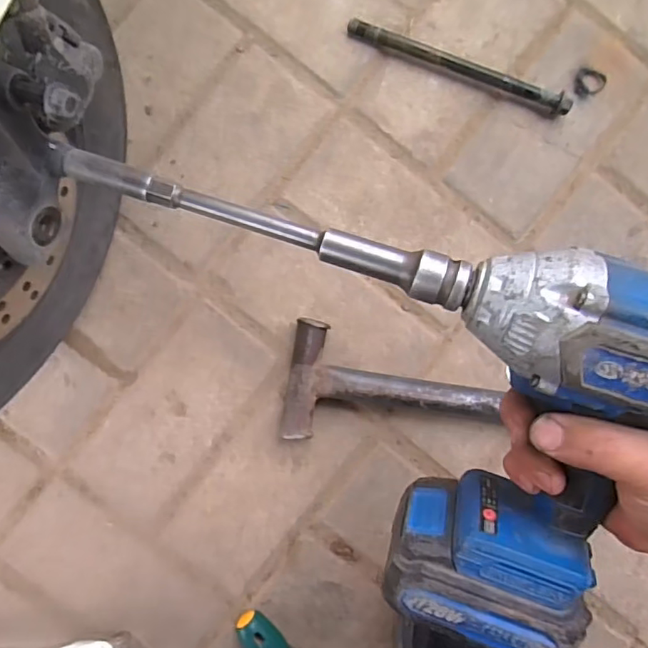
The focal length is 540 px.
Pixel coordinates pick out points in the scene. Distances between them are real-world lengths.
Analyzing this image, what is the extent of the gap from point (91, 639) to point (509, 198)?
0.517 metres

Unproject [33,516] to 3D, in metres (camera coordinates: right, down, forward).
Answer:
(-0.251, 0.166, 0.464)

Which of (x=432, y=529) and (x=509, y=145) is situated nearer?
(x=432, y=529)

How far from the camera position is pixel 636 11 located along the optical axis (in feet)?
1.533

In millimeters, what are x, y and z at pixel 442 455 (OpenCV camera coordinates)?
(104, 116, 472)

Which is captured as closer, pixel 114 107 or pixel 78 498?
pixel 114 107

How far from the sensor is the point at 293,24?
0.461 metres

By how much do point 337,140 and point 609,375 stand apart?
32.3 cm

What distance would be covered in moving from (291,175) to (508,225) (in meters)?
0.194

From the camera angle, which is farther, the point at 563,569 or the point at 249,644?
the point at 249,644

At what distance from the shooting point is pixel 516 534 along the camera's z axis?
0.988 ft

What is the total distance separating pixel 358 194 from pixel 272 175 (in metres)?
0.076

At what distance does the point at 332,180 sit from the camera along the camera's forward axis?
46.8 cm

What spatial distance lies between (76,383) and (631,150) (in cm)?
52.2

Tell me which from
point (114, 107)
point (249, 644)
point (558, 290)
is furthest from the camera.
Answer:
point (249, 644)

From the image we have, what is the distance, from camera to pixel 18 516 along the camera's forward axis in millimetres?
464

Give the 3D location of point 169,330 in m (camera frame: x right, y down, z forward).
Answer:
(-0.132, 0.006, 0.461)

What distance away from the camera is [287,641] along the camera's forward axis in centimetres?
46.8

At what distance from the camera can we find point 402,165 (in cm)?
46.8

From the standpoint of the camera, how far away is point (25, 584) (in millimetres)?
462

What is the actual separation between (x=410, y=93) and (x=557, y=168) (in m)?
0.143

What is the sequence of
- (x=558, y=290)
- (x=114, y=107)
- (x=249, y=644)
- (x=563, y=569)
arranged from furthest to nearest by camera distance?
(x=249, y=644) → (x=114, y=107) → (x=563, y=569) → (x=558, y=290)

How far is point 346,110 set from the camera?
1.532 feet
